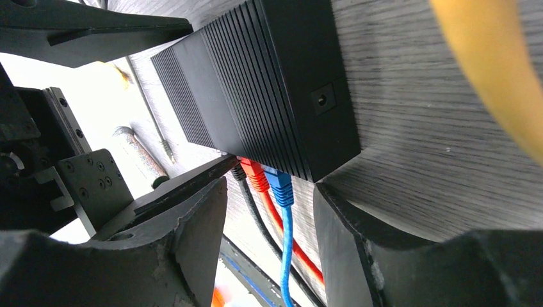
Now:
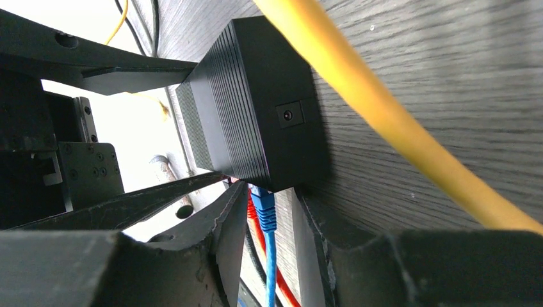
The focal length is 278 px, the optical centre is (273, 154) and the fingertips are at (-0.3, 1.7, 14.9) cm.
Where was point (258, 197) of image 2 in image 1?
[274, 175]
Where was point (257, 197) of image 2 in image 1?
[273, 175]
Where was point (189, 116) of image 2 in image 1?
[175, 89]
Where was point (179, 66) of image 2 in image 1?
[161, 23]
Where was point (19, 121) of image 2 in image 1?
out of view
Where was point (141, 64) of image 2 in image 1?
[118, 23]
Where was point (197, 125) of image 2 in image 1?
[188, 100]
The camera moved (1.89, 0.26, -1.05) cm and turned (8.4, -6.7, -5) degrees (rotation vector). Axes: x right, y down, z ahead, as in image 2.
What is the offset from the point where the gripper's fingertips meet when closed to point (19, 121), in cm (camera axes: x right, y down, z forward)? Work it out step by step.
Same point in image 1: out of view, so can't triangulate
Depth by eye ≈ 13.0 cm
Right of the camera = (x − centre x) × depth ÷ focal length = (19 − 273) × 13.0 ÷ 278 = -11.9 cm
Down from the camera = (y − centre y) × depth ÷ focal length = (121 − 154) × 13.0 ÷ 278 = -1.5 cm
Offset = (right, down, depth) − fingertips = (-11.9, -1.5, 13.0) − (-0.3, 1.7, 14.9) = (-11.6, -3.2, -1.9) cm
Would the fingertips close on that exact spot? no
